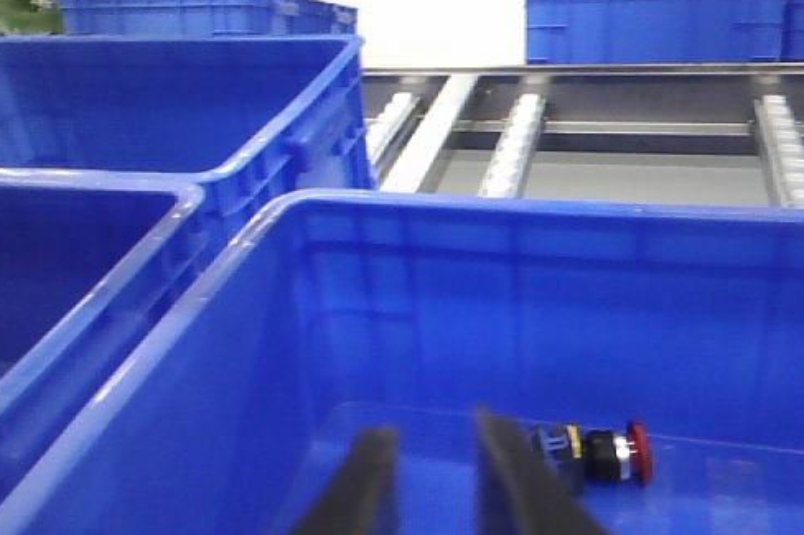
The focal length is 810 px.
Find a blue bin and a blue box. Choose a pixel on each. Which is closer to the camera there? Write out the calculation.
Blue bin: at (32, 285), depth ≈ 57.6 cm
Blue box: at (653, 18), depth ≈ 141.9 cm
Compare the depths: 57.6 < 141.9
Answer: blue bin
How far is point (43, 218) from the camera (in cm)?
54.1
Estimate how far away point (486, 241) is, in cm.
46.7
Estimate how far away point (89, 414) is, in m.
0.329
